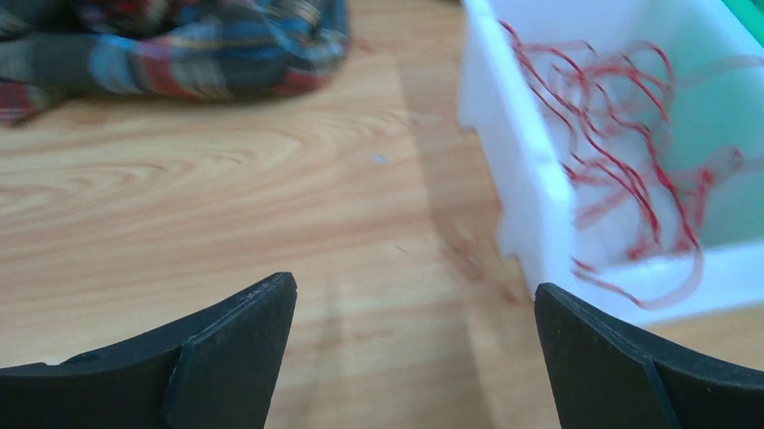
Measured from the fingertips, the small white plastic bin @ column 761, row 222 is 6.2 inches away.
For the fingers to line up with the plaid cloth @ column 215, row 50, the hand should shift 4.5 inches to the left.
